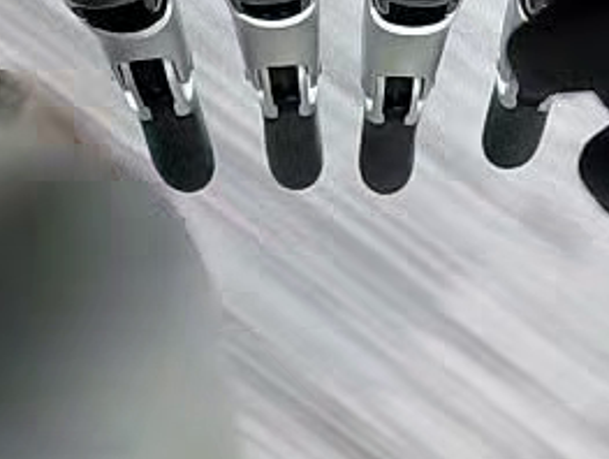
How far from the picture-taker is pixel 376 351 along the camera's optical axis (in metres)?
0.50

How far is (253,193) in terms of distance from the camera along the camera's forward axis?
1.686 feet

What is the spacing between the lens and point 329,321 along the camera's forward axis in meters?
0.50

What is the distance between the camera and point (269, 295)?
1.632 feet

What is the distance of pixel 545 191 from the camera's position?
52.8 centimetres

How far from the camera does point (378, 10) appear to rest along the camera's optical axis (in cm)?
13.7

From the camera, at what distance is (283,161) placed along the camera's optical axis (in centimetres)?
19.3

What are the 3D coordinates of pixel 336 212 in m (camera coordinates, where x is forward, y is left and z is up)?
(0.516, -0.025, 0.012)

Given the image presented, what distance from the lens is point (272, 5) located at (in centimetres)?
14.1

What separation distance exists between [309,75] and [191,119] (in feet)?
0.10

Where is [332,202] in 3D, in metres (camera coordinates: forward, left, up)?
(0.517, -0.021, 0.019)

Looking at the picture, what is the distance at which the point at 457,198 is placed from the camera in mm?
525

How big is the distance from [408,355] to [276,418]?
0.10m

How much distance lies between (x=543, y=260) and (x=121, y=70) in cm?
43.1

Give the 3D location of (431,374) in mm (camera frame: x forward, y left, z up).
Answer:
(496, -93, -105)
